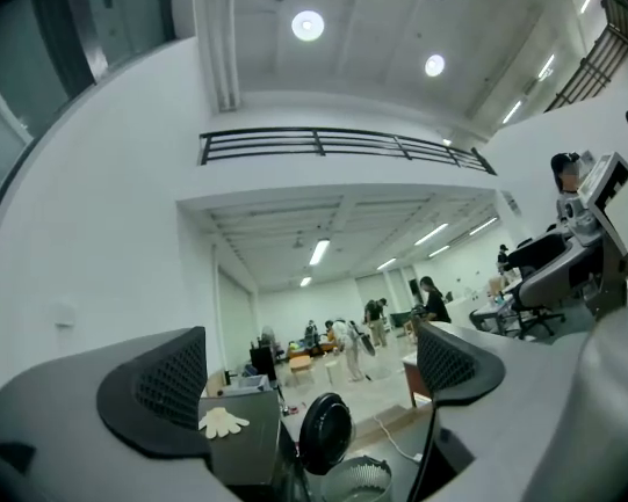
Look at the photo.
How far is the surface at [416, 93] to the surface at [216, 140] (centimeters)? Round it. Write numbers in words.
four hundred fifty-seven centimetres
How far is the surface at [468, 158] to the surface at [343, 123] (centimeters)? Round it. Write numbers in words.
three hundred nineteen centimetres
How far is the surface at [367, 246] to the surface at [426, 188] (centimeters)? Round it. Write numbers in words.
two hundred seventy centimetres
How much farther than the surface at [217, 210] is the surface at [343, 123] from the camera (centimeters)? Round it. Write numbers in words.
eighty-eight centimetres
Depth reading at the surface at [416, 93] (centimeters)? Round it. Write numbers in words.
two hundred ninety-six centimetres
which one is more distant the surface at [426, 188] or the surface at [468, 158]
the surface at [468, 158]
nearer the camera? the surface at [367, 246] or the surface at [216, 140]
the surface at [216, 140]
